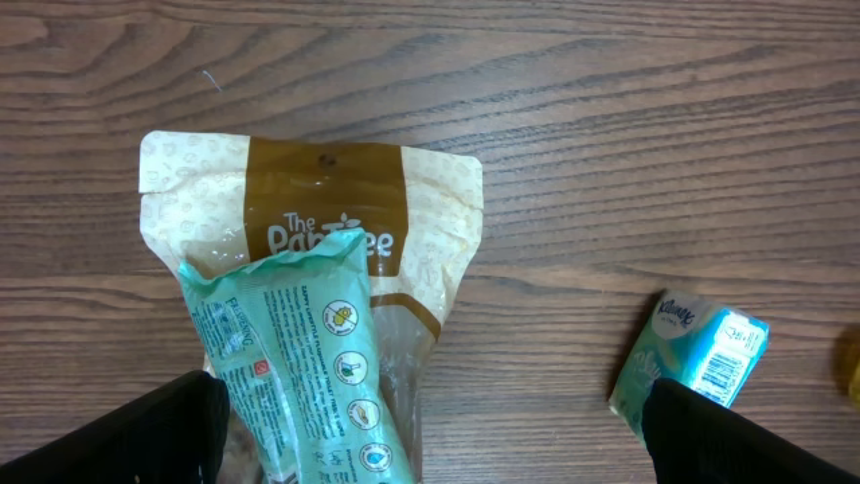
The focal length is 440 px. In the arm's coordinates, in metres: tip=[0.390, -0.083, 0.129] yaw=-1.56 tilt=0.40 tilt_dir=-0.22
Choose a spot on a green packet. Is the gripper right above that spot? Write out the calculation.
Green packet: at (303, 363)
Spot straight below the gripper: (407, 302)
Error right in the picture ≈ -0.040 m
Error up in the picture ≈ -0.016 m
Picture right, in the arm's axes = (cos(yaw), sin(yaw)) = (cos(-1.56), sin(-1.56)) = (0.011, -1.000)
Picture up, in the arm's axes = (-sin(yaw), cos(yaw)) = (1.000, 0.011)
Move = error right × picture right + error up × picture up = -0.040 × (0.011, -1.000) + (-0.016) × (1.000, 0.011) = (-0.016, 0.040) m
Target = tip + move = (0.390, -0.083) + (-0.016, 0.040) = (0.374, -0.043) m
Distance to move = √((-0.016)² + 0.040²) = 0.043 m
Lined up (within 0.02 m)? 0.043 ≥ 0.02, so no
